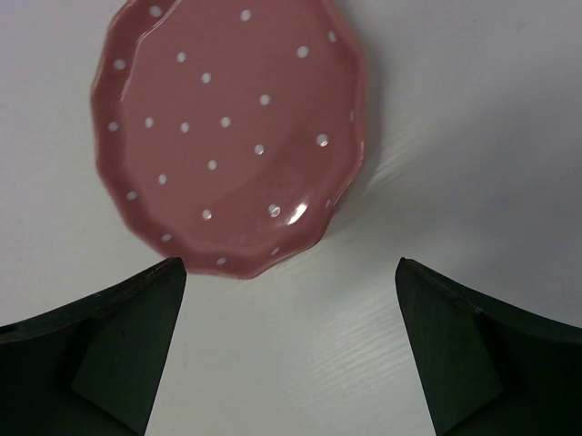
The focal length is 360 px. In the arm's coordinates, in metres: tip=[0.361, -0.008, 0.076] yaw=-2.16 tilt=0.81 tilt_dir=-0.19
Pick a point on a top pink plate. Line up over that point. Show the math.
Top pink plate: at (229, 104)
Where the gripper would land: (336, 235)
Offset right in the image ≈ -0.063 m
Offset up in the image ≈ 0.080 m
Image right, in the arm's axes = (cos(yaw), sin(yaw)) = (cos(-2.16), sin(-2.16)) = (-0.556, -0.831)
Image up, in the arm's axes = (-sin(yaw), cos(yaw)) = (0.831, -0.556)
Move = offset right * image right + offset up * image up = -0.063 * (-0.556, -0.831) + 0.080 * (0.831, -0.556) = (0.102, 0.008) m
New position = tip + move = (0.361, -0.008) + (0.102, 0.008) = (0.463, 0.000) m
Length of the move = sqrt(0.102^2 + 0.008^2) = 0.102 m
Already lined up (within 0.02 m)? 0.102 >= 0.02, so no
